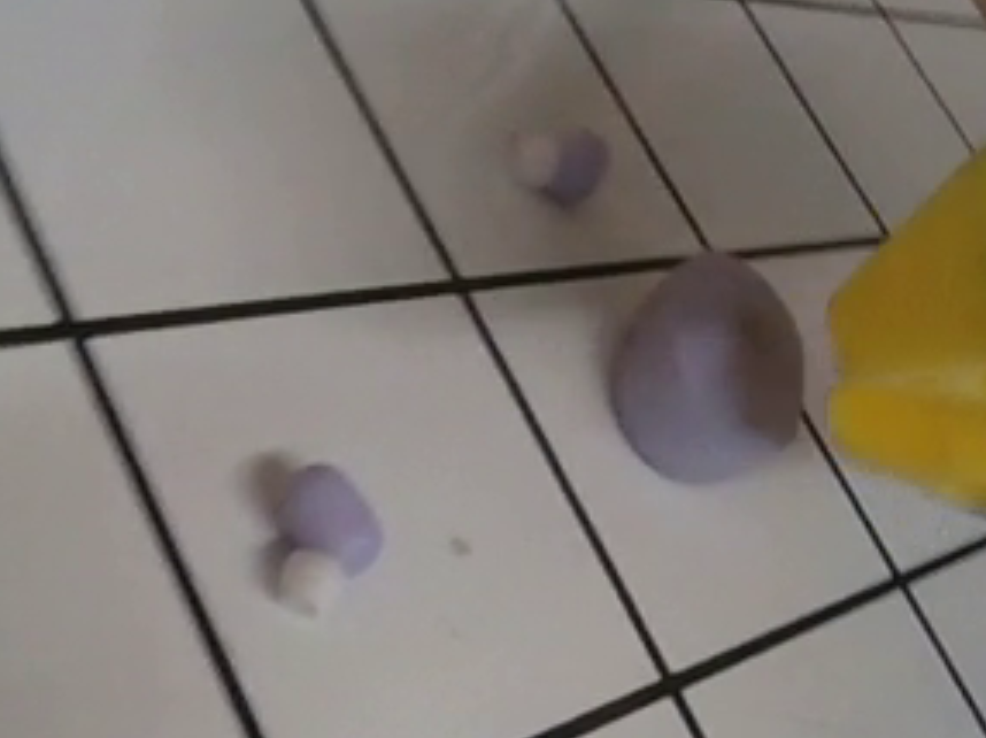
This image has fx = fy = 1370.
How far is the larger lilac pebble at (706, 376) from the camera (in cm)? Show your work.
True span ~ 5.3 cm
Opposite edges: (706, 256), (706, 481)
Span in pixels = 481 - 256 = 225 px
Depth = focal length * true span / span in pixels = 1370 * 5.3 / 225 = 32.3 cm
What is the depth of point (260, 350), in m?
0.27
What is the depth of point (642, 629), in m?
0.29
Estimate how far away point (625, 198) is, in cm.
36.4
